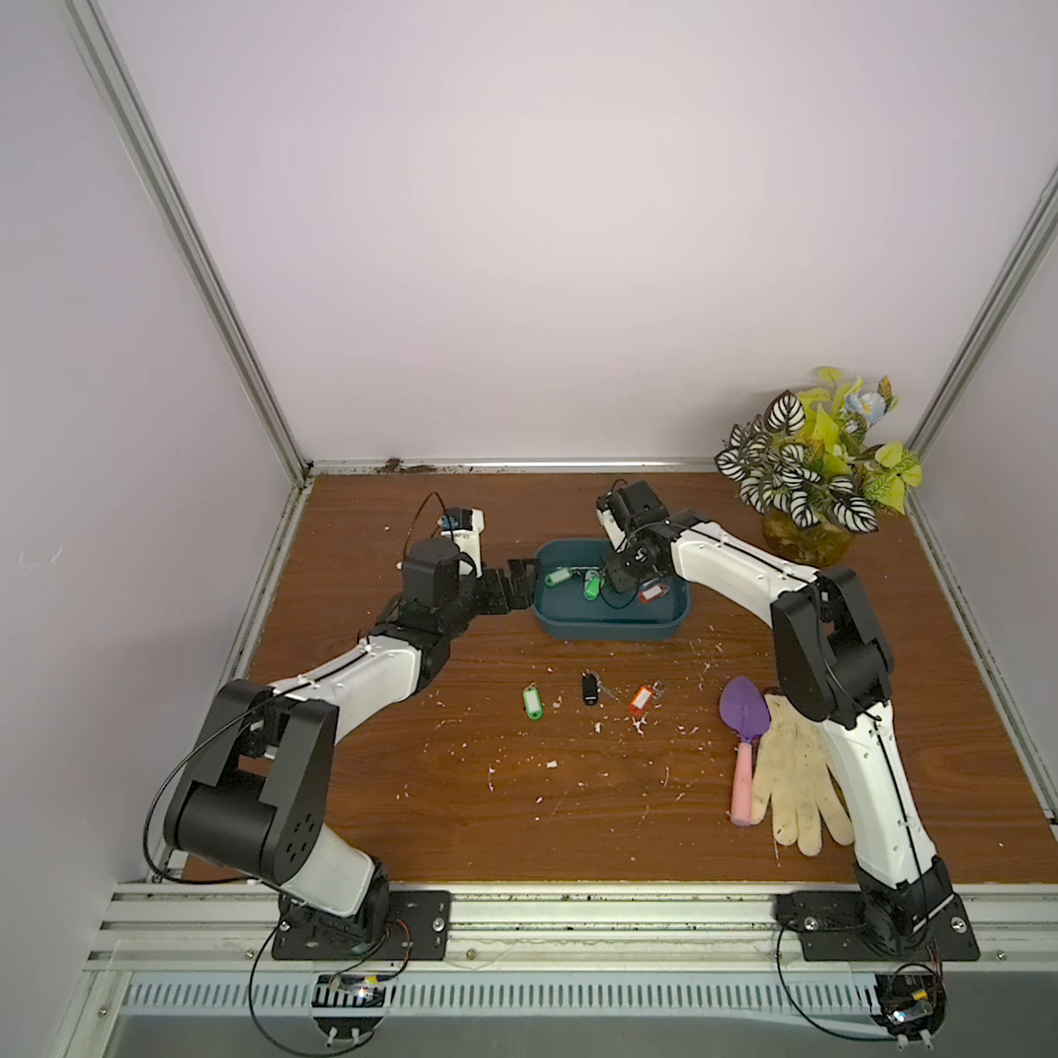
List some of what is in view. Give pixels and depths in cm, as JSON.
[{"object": "potted plant in yellow vase", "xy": [808, 464], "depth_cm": 90.5}, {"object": "aluminium front rail", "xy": [496, 928], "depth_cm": 76.9}, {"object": "purple trowel with pink handle", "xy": [746, 706], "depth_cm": 90.6}]
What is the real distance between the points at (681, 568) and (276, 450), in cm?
83.6
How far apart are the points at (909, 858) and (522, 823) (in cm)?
44.7
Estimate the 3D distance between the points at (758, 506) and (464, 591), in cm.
43.4
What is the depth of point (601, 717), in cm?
92.2
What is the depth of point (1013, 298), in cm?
95.9
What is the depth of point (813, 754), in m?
0.877
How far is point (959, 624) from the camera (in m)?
1.052
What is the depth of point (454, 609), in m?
0.776
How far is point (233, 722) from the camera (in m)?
0.475
